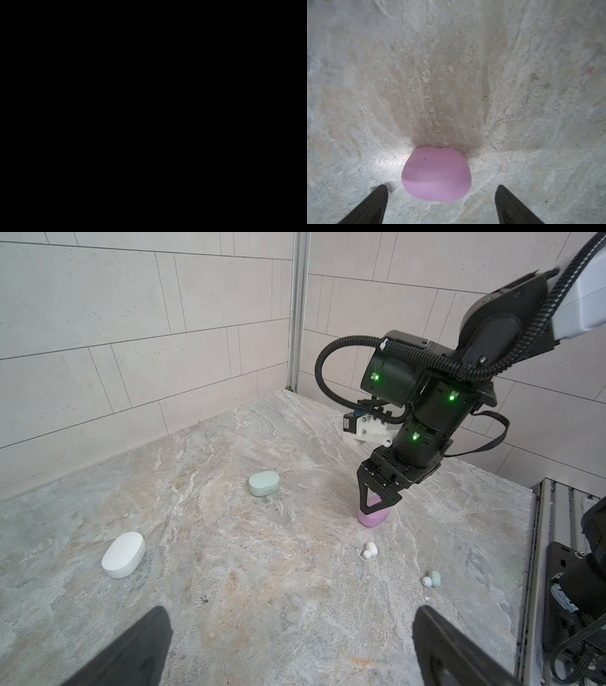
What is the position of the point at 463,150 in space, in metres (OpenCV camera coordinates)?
(0.006, 0.037, 0.126)

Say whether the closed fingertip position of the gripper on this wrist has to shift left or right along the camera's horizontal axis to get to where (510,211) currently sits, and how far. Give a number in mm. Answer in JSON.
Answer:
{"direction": "right", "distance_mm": 44}

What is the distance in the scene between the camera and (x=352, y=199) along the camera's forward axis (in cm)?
12.6

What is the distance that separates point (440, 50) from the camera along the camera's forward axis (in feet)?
0.35

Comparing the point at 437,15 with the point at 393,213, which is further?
the point at 393,213

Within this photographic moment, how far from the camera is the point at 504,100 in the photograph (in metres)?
0.12

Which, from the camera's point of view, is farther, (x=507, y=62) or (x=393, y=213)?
(x=393, y=213)

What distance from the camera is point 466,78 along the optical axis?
0.11 meters

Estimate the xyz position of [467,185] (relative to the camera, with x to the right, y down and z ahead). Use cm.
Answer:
(0.9, 5.7, 10.4)

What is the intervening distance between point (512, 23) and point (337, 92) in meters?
0.16

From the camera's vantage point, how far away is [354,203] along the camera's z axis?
0.13m

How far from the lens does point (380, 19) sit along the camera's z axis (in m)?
0.10

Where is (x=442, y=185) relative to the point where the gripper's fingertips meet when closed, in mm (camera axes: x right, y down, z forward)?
(1, 2, 9)

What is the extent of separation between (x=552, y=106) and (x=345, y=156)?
207 millimetres

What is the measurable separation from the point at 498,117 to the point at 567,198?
116mm

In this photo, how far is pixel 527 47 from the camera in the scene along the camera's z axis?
0.11 m

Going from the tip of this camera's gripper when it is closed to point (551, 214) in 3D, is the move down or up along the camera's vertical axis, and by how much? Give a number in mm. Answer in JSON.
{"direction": "down", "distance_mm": 52}

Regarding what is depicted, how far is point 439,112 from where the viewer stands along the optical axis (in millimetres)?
117

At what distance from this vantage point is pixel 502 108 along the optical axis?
12.1 cm

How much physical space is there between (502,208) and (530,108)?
81 mm

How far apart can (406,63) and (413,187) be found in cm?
9.9

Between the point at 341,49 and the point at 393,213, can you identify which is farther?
the point at 393,213

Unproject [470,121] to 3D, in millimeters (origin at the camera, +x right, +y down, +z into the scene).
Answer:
(12, 9, 121)

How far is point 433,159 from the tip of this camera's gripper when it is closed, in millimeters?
22

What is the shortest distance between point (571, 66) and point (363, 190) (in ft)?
0.76
